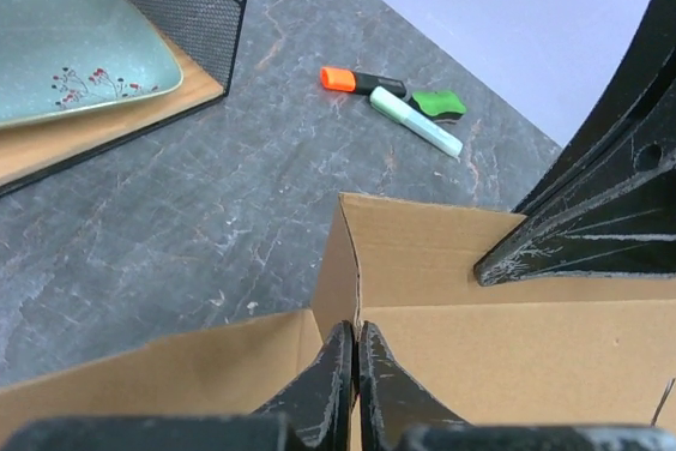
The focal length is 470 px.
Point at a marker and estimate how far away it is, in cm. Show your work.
Pixel: (384, 101)
Edges: (372, 93), (459, 151)
Apparent size = √((459 − 372)² + (151 − 93)²) = 105 px
True size ≈ 11.6 cm
Distance from the camera = focal length × true size ÷ apparent size = 470 × 11.6 ÷ 105 = 51.9 cm
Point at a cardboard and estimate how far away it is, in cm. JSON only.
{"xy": [545, 352], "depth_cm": 24.6}
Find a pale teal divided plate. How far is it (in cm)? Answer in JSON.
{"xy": [59, 52], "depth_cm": 36.2}
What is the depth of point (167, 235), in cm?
34.7
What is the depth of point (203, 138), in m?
0.408
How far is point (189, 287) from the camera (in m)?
0.333
